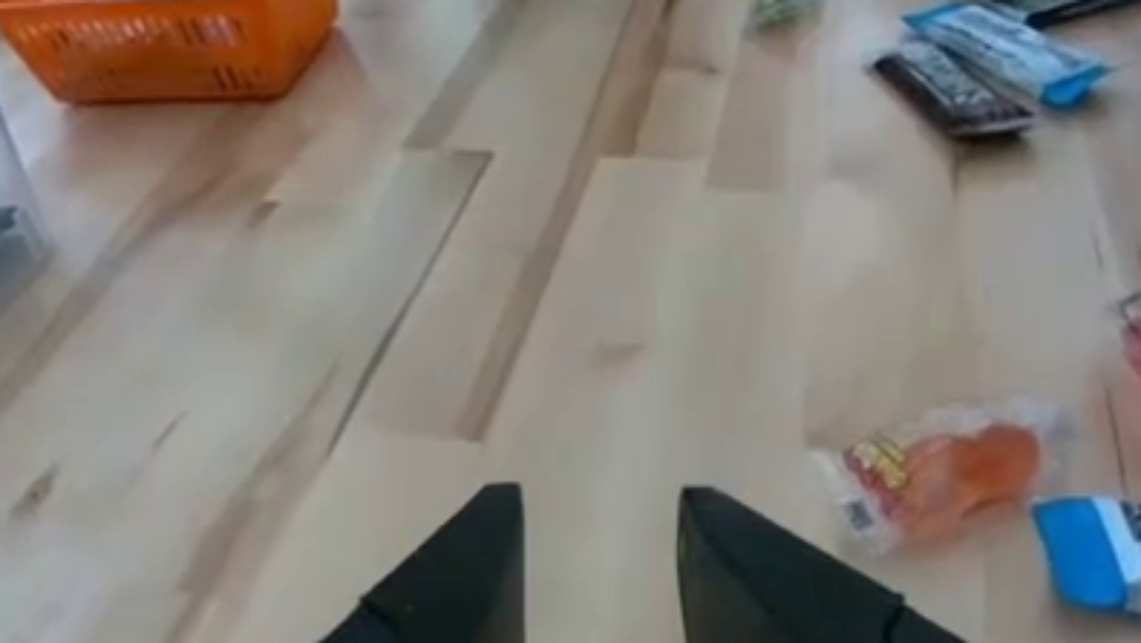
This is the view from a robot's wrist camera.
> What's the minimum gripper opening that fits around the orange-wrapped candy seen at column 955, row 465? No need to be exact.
0.03m
